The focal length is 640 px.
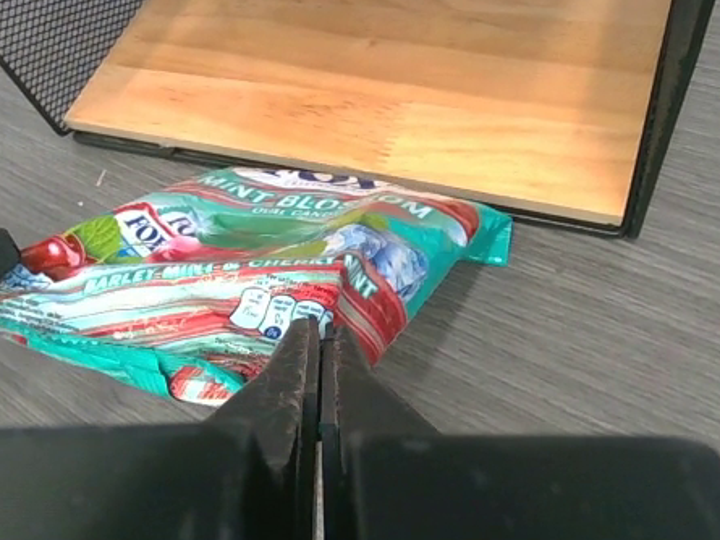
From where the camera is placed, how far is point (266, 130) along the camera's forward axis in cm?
29.6

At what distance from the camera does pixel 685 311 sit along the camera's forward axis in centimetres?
23.3

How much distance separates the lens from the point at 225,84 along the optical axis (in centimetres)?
31.6

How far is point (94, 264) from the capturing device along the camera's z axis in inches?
7.37

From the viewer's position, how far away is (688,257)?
0.796ft

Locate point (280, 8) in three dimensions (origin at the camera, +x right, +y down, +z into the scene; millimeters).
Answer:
(-43, -140, 336)

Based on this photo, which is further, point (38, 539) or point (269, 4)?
point (269, 4)

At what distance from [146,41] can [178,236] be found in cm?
20.0

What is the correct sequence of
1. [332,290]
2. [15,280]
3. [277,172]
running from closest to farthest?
[332,290], [15,280], [277,172]

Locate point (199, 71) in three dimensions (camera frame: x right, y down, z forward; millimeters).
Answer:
(-83, -103, 325)

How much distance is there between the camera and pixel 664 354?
0.746 feet

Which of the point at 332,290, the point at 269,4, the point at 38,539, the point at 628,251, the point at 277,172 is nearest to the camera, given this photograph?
the point at 38,539

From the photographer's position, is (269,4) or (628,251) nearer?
(628,251)

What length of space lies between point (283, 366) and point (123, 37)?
12.17 inches

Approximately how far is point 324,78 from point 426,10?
0.201ft

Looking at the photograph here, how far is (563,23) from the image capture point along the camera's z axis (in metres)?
0.29

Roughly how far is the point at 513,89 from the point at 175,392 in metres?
0.20

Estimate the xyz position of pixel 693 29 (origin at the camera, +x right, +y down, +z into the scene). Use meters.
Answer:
(0.094, -0.068, 0.181)

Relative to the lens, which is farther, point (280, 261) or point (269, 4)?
point (269, 4)

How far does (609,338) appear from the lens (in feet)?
0.77

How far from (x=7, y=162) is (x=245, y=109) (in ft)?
0.49

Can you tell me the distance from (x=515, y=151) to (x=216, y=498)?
0.805 ft

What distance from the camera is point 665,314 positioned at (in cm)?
23.4
